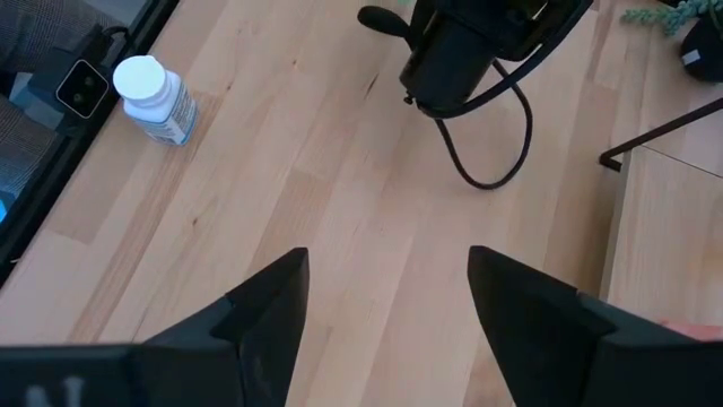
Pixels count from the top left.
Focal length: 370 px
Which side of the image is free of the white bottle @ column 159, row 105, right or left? right
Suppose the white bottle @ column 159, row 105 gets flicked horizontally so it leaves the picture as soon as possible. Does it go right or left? left
